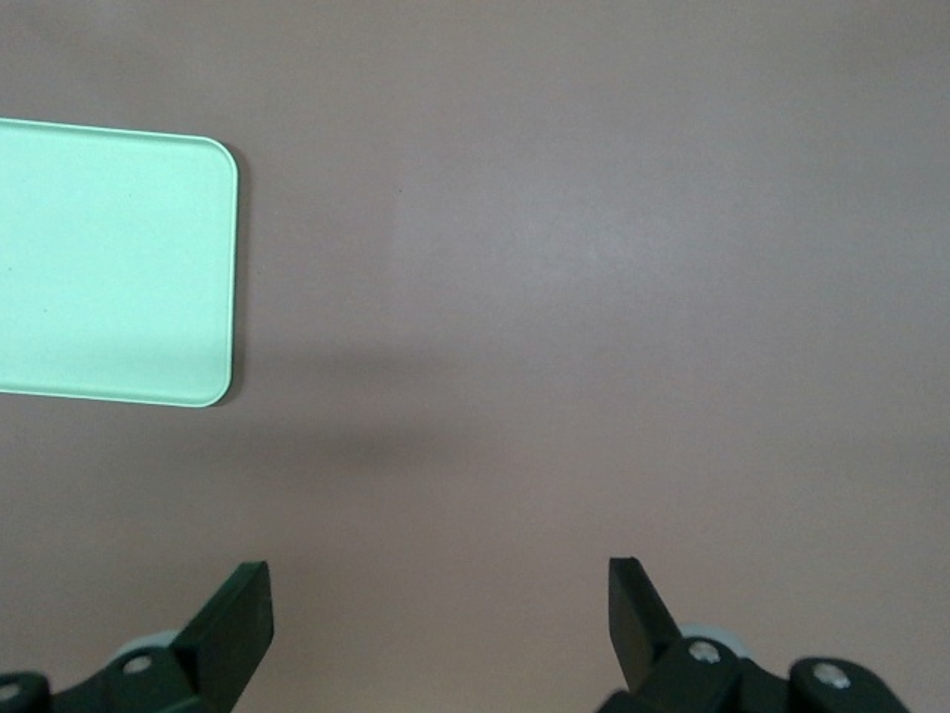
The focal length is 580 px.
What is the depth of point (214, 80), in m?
0.552
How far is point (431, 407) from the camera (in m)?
0.594
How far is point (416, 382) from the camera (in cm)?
59.0
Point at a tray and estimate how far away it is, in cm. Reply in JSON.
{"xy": [120, 219], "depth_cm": 56.2}
